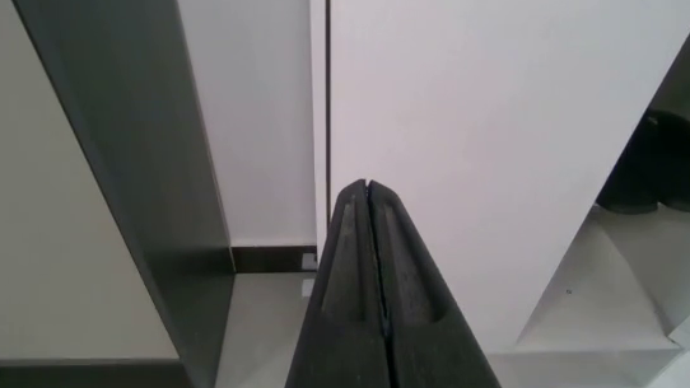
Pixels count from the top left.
### Give me the depth of the surface at 553,150. Answer in a sentence.
The depth is 31.8 cm.

### Ranking the surface at 269,243 and the surface at 395,71 by distance from the camera, which comes out farther? Tell me briefly.
Looks like the surface at 269,243.

### From the camera's point of view, is the surface at 464,225 more than 20 cm away?
yes

